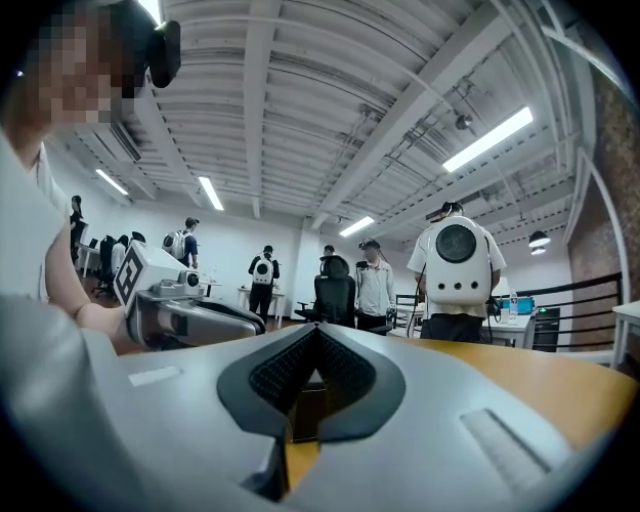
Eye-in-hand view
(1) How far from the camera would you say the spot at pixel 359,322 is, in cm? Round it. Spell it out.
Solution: one hundred seventy-one centimetres
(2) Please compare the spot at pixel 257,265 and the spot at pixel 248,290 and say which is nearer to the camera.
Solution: the spot at pixel 257,265
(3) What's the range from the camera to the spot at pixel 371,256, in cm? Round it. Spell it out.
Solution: one hundred seventy-six centimetres
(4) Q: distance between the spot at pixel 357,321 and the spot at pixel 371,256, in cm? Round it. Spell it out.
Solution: seventy-eight centimetres
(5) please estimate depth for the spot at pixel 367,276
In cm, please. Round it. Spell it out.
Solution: one hundred seventy-two centimetres
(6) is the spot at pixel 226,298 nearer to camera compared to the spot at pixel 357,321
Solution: no
